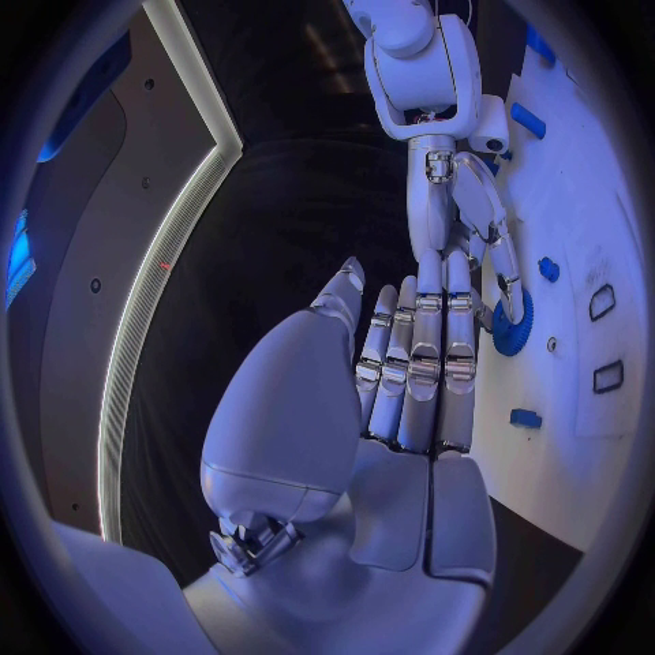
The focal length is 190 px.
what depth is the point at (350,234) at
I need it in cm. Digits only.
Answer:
68.3
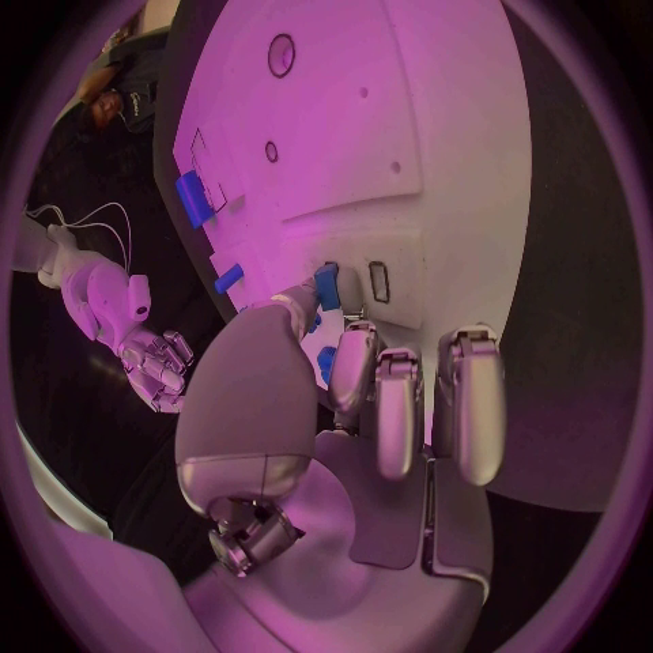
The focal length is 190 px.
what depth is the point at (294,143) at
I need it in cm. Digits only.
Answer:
8.9
